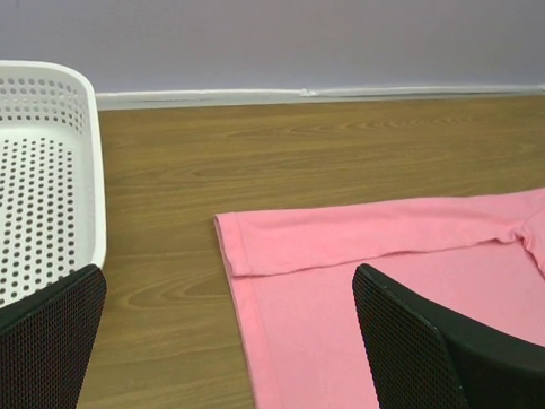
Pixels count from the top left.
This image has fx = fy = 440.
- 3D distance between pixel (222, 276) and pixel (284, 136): 262 millimeters
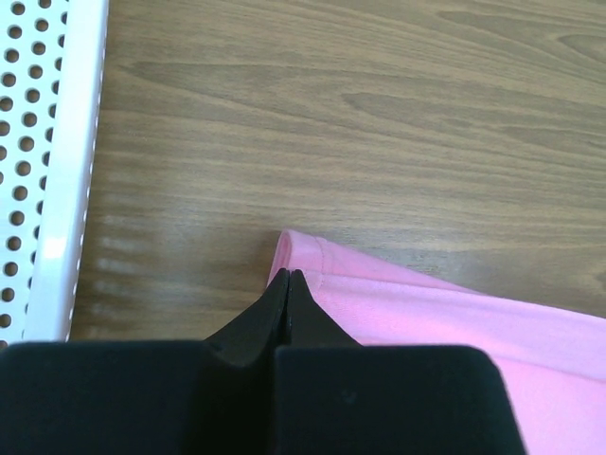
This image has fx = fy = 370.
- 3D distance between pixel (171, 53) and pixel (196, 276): 121 millimeters
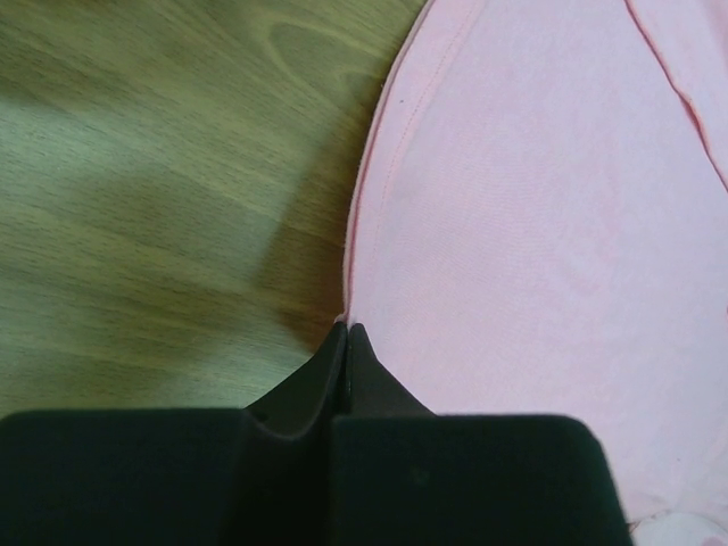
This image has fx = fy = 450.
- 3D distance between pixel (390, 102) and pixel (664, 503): 420 millimeters
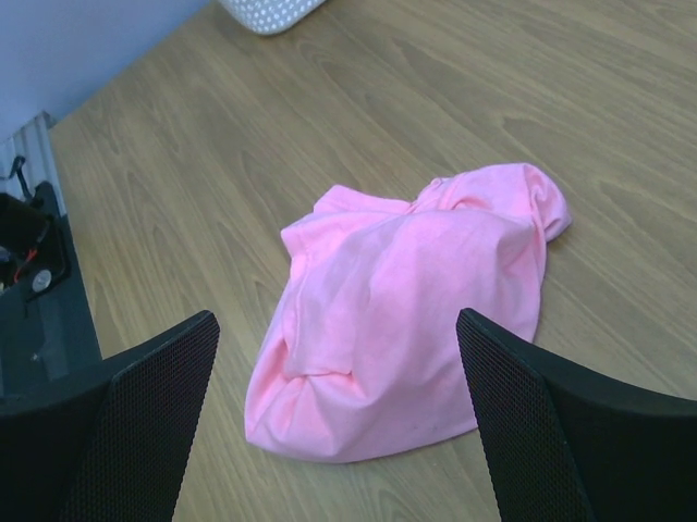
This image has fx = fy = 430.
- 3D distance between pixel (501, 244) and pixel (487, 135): 166 millimeters
